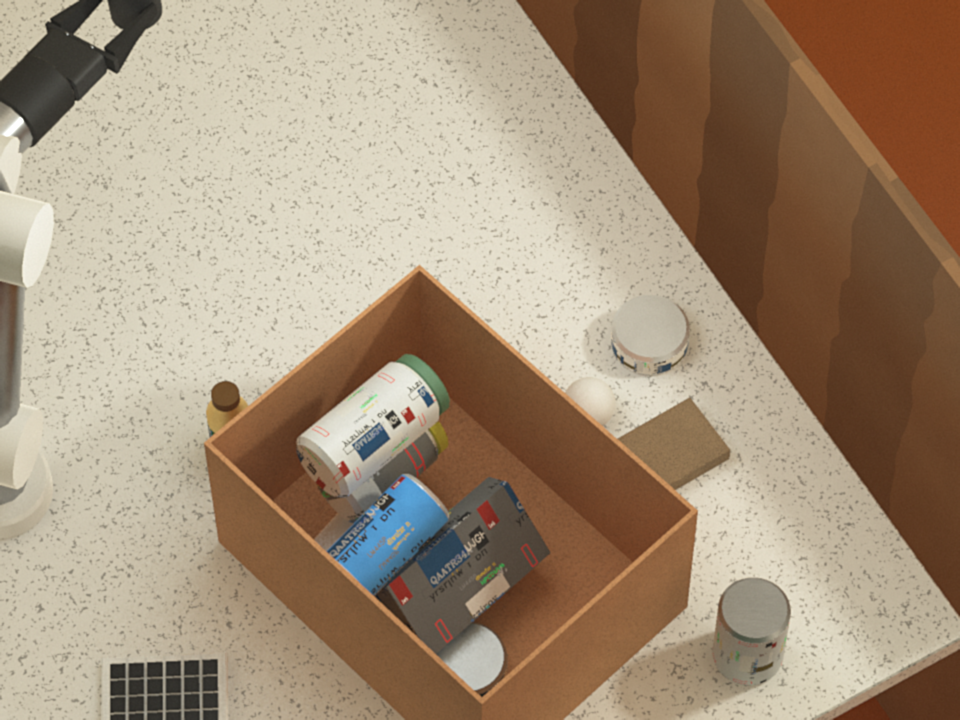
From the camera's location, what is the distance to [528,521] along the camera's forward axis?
3.619 m

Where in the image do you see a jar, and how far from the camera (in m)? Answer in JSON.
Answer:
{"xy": [372, 425], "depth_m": 3.525}

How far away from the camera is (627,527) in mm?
3639

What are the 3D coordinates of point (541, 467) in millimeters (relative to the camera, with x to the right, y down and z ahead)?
(65, 114, 3716)

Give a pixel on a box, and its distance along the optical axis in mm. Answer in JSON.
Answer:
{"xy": [678, 444], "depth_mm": 3739}

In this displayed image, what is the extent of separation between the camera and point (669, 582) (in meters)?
3.565

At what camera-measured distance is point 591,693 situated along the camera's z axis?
361.8 cm

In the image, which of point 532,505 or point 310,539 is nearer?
point 310,539

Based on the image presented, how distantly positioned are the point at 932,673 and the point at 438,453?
82.6cm

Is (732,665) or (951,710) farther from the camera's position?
(951,710)

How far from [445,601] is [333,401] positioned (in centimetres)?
25.5

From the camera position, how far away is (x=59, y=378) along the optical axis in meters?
3.808

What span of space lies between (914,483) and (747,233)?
1.170 ft

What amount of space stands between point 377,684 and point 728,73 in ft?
2.622

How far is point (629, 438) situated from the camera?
12.281 feet

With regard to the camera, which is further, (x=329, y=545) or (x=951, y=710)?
(x=951, y=710)

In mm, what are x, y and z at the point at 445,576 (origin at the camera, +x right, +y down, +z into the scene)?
(-35, 221, 3574)

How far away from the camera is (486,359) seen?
3636mm

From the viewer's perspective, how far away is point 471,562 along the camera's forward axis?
3589 mm
